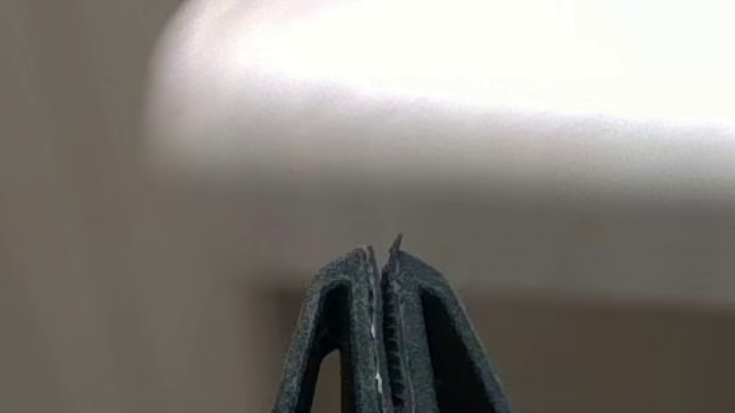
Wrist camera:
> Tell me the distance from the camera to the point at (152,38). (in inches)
23.9 inches
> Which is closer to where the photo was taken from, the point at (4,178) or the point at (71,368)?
the point at (4,178)
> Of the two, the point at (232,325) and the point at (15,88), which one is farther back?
the point at (232,325)
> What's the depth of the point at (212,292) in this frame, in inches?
29.1 inches
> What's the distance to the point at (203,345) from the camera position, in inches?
30.4 inches
